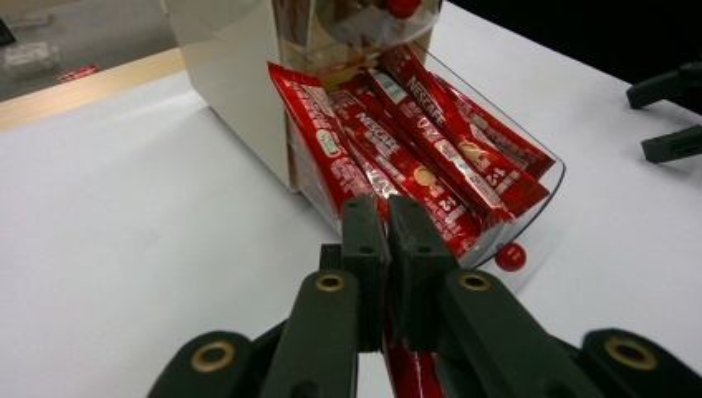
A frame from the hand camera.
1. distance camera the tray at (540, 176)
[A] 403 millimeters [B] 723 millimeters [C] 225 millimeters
C
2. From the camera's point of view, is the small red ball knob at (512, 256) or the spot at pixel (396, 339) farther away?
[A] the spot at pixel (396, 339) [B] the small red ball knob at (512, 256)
B
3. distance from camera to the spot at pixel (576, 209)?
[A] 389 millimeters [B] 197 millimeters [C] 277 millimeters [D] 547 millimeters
C
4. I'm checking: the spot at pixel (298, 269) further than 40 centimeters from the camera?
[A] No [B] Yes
A
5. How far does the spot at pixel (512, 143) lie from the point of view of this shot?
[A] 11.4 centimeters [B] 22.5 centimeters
B
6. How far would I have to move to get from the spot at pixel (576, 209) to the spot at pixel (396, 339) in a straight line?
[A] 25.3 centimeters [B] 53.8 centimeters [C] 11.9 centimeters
A
